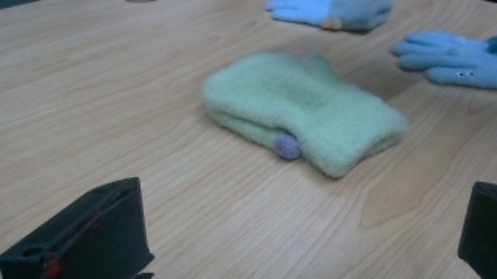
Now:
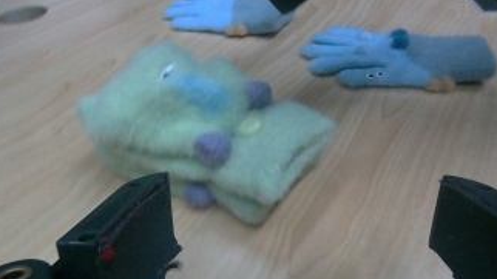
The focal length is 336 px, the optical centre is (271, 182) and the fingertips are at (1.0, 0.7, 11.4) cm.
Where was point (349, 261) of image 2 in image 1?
[421, 224]
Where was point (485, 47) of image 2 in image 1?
out of view
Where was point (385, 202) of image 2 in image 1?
[462, 183]
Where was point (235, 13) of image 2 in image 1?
[332, 10]
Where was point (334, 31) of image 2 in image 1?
[427, 34]
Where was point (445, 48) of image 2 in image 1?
out of view
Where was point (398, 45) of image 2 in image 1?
[494, 50]
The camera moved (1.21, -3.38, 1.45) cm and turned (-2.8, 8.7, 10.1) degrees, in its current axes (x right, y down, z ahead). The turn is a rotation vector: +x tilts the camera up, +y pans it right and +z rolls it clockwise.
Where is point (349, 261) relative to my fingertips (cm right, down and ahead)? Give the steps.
In image 1: (421, 224)
Lens distortion: small
Without the rotation = (421, 224) rotated by (2.8, -8.7, -10.1) degrees = (366, 185)
Disparity in y = 185 - 261 = -76 px
Pixels from centre = 185 - 182 = 3 px
Depth = (focal length * move down - pixels from centre * move ahead) / disparity = (336 * (-3.38) - 3 * 1.45) / (-76) = (-1135.68 - 4.35) / (-76) = -1140.03 / (-76) = 15.0 cm
Right of the camera = (x - centre x) * depth / focal length = (349 - 271) * 15.0 / 336 = 3.5 cm
Down from the camera = (y - centre y) * depth / focal length = (261 - 182) * 15.0 / 336 = 3.5 cm
Offset = (right, down, depth) - fingertips = (3.5, 3.5, 15.0) - (1.0, 0.7, 11.4) = (2.5, 2.8, 3.6) cm
Between the fingers? no
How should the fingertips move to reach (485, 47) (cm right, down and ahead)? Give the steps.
In image 1: out of view, so can't triangulate
Estimated depth ≈ 24.1 cm
Right of the camera ≈ 15.5 cm
Down from the camera ≈ -9.8 cm
Offset = (right, down, depth) - fingertips = (15.5, -9.8, 24.1) - (1.0, 0.7, 11.4) = (14.5, -10.5, 12.7) cm
Between the fingers? no
